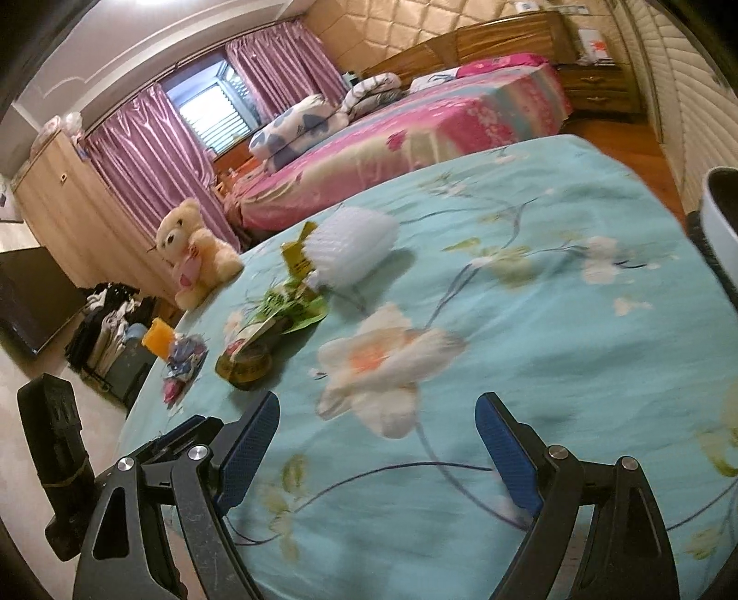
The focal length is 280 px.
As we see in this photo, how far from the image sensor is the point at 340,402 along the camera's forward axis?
6.28 inches

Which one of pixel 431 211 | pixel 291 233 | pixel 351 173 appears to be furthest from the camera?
pixel 351 173

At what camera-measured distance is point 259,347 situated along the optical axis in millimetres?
217

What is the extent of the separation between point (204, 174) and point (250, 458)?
2372 mm

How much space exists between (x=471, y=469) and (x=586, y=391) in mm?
61

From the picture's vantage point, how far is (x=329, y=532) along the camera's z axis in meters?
0.11

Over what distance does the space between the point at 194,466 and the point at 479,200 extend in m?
0.26

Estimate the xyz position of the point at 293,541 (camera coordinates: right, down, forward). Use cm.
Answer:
(-4.1, 11.6, 11.2)

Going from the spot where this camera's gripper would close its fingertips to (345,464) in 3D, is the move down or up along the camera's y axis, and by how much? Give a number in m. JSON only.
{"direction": "down", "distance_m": 0.037}

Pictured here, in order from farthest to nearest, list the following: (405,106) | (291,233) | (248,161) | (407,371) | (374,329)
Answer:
1. (248,161)
2. (405,106)
3. (291,233)
4. (374,329)
5. (407,371)

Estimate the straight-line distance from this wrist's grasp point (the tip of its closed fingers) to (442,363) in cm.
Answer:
4.1

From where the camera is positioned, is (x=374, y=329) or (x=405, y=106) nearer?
(x=374, y=329)

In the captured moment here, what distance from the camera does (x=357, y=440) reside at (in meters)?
0.14

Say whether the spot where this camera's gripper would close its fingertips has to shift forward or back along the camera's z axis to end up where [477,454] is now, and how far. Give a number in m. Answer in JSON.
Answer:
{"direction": "back", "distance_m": 0.024}

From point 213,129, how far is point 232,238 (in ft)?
4.54

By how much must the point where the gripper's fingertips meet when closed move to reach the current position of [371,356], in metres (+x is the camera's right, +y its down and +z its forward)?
(-0.001, -0.014, 0.042)

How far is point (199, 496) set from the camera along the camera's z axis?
0.05 m

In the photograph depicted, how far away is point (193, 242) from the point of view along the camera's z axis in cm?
42.0

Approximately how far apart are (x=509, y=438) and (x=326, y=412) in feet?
0.36

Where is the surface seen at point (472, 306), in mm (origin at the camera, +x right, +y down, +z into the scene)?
(58, -8, 157)

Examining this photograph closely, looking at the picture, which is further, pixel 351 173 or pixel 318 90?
pixel 318 90

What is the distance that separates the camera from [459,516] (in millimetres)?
91

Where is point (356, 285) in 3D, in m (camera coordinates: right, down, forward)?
(-0.012, -0.028, 0.230)

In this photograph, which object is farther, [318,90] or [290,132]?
[318,90]

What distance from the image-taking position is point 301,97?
1.98 m

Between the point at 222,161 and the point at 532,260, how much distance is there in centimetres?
242.6

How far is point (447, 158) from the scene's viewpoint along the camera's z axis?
1.797ft
